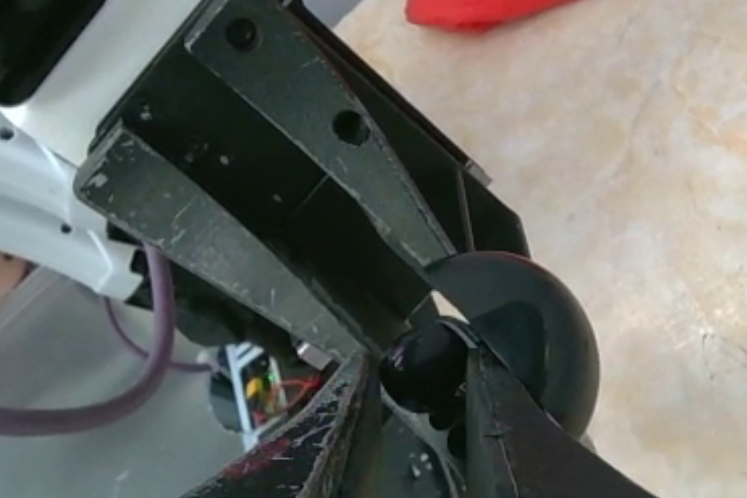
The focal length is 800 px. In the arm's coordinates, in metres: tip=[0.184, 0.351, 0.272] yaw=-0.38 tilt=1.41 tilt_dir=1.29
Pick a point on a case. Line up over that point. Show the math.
Case: pixel (541, 333)
Where the gripper would land: (429, 365)
Gap right in the picture ≈ 0.025 m
Gap up in the picture ≈ 0.000 m
Picture right, in the arm's axes = (cos(yaw), sin(yaw)) = (cos(-0.38), sin(-0.38)) = (0.929, -0.371)
Picture up, in the arm's axes = (-sin(yaw), cos(yaw)) = (0.371, 0.929)
Move = gap right × picture right + gap up × picture up = 0.025 × (0.929, -0.371) + 0.000 × (0.371, 0.929) = (0.023, -0.009) m
Goal = tip + move = (0.184, 0.351) + (0.023, -0.009) = (0.207, 0.342) m
Length of the move = √(0.023² + (-0.009)²) = 0.025 m
Lined up already (within 0.02 m)? 0.025 ≥ 0.02, so no
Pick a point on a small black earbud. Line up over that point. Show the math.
Small black earbud: pixel (434, 349)
Where the gripper would land: (429, 365)
Gap right in the picture ≈ 0.004 m
Gap up in the picture ≈ 0.001 m
Picture right, in the arm's axes = (cos(yaw), sin(yaw)) = (cos(-0.38), sin(-0.38)) = (0.929, -0.371)
Picture up, in the arm's axes = (-sin(yaw), cos(yaw)) = (0.371, 0.929)
Move = gap right × picture right + gap up × picture up = 0.004 × (0.929, -0.371) + 0.001 × (0.371, 0.929) = (0.004, -0.001) m
Goal = tip + move = (0.184, 0.351) + (0.004, -0.001) = (0.188, 0.350) m
Length of the move = √(0.004² + (-0.001)²) = 0.004 m
Lined up already (within 0.02 m)? 0.004 < 0.02, so yes
